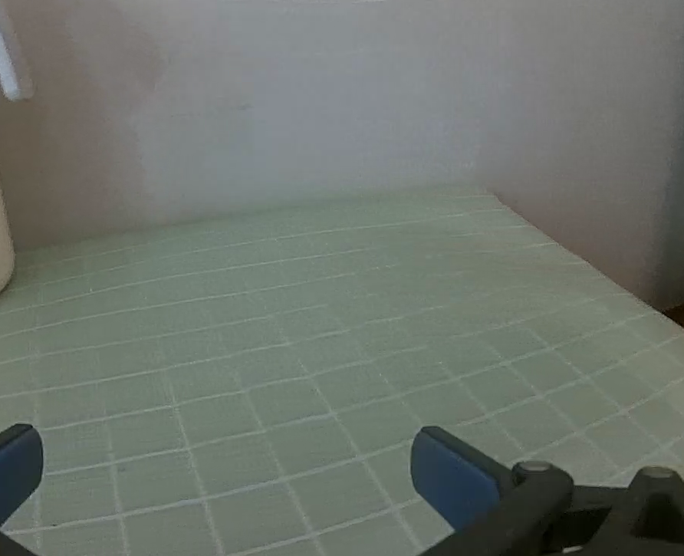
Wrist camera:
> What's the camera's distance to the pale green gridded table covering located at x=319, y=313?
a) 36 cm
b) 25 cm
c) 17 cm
a)
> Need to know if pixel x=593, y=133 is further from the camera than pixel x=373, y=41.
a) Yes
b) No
a)
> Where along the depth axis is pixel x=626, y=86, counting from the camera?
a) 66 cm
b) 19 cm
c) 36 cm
a)
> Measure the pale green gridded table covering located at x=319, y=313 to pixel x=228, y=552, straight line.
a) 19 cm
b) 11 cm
a)
